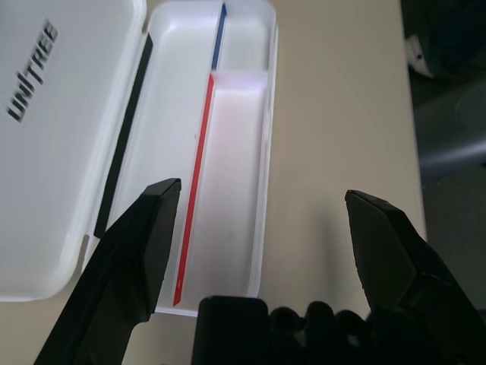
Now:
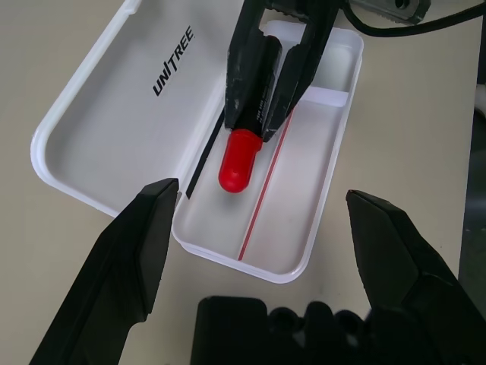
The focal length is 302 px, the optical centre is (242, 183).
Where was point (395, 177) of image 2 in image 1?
[338, 160]
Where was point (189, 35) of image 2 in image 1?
[51, 34]
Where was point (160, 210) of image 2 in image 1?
on the gripper
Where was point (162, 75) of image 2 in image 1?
[19, 93]
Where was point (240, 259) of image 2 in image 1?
[176, 304]
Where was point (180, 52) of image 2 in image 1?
[42, 59]
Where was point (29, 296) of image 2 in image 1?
out of view
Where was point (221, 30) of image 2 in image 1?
[100, 23]
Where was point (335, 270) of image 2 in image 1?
[291, 287]
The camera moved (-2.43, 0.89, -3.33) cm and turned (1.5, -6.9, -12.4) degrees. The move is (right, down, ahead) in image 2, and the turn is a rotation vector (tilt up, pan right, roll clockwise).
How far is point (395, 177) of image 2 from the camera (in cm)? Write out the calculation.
Same point in image 1: (338, 160)
Lens distortion: small
With the camera's turn undone = (338, 160) rotated by (-1.5, 6.9, 12.4) degrees = (382, 193)
Shift in y = 193 − 177 = 16 px
Pixels from centre = 193 − 183 = 10 px
Depth = (focal length × move down − pixels from centre × move ahead) / shift = (302 × 0.89 − 10 × (-3.33)) / 16 = (268.78 − (-33.3)) / 16 = 302.08 / 16 = 18.9 cm
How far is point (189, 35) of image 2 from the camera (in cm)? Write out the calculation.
Same point in image 1: (51, 34)
Lens distortion: small
With the camera's turn undone = (51, 34) rotated by (-1.5, 6.9, 12.4) degrees = (132, 21)
Shift in x = 132 − 189 = -57 px
Pixels from centre = 132 − 242 = -110 px
Depth = (focal length × move right − pixels from centre × move ahead) / shift = (302 × (-2.43) − (-110) × (-3.33)) / (-57) = (-733.86 − 366.3) / (-57) = -1100.16 / (-57) = 19.3 cm
